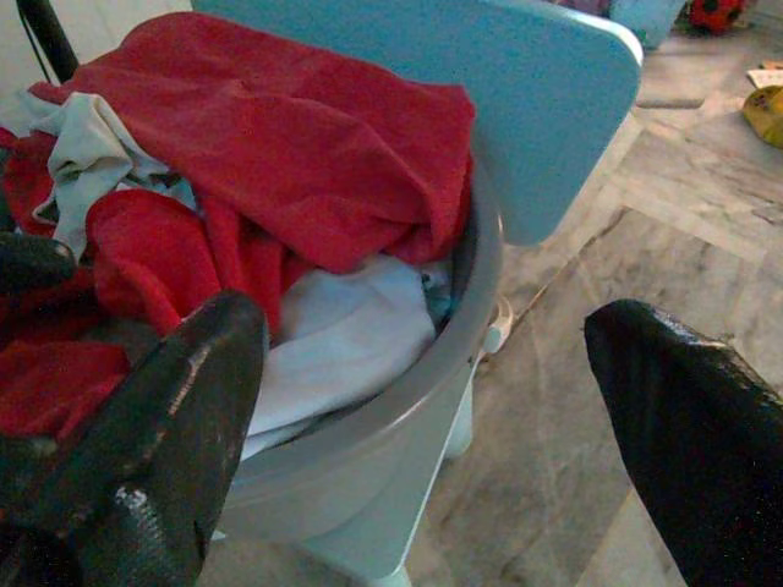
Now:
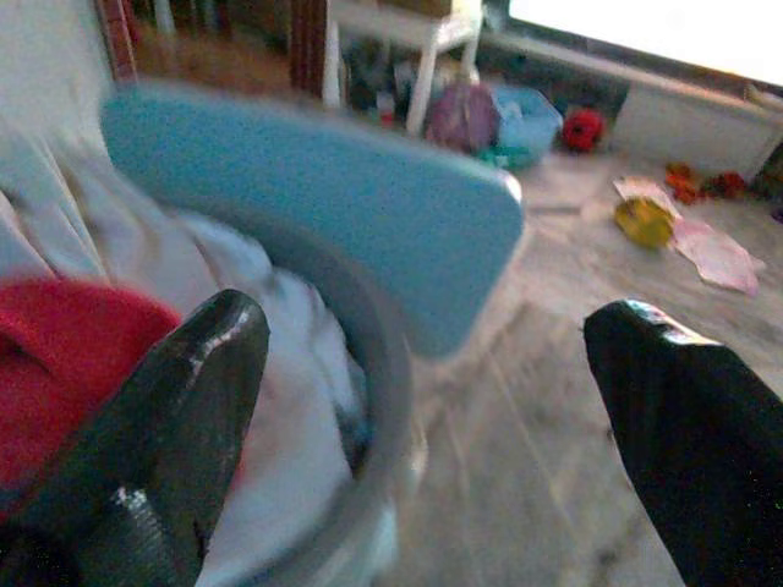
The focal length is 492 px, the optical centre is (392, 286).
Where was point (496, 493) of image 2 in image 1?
[573, 395]
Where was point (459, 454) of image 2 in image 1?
[538, 355]
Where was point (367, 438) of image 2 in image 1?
[450, 302]
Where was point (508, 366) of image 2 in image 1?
[598, 271]
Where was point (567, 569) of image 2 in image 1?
hidden
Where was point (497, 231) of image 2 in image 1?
[606, 96]
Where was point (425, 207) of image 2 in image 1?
[524, 69]
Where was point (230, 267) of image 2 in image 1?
hidden
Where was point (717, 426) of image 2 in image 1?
on the gripper
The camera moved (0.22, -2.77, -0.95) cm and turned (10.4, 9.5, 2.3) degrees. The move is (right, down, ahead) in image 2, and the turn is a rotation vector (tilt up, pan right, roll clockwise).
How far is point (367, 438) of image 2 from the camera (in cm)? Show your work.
In image 1: (450, 302)
Lens distortion: small
With the camera's turn undone = (450, 302) rotated by (-10.4, -9.5, -2.3) degrees = (371, 392)
Disparity in y = 392 − 438 = -46 px
Pixels from centre = 392 − 286 = 106 px
Depth = (focal length × move down − pixels from centre × move ahead) / disparity = (492 × (-2.77) − 106 × (-0.95)) / (-46) = (-1362.84 − (-100.7)) / (-46) = -1262.14 / (-46) = 27.4 cm
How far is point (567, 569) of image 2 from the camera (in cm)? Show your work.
In image 1: hidden, so can't triangulate
Depth ≈ 78.9 cm
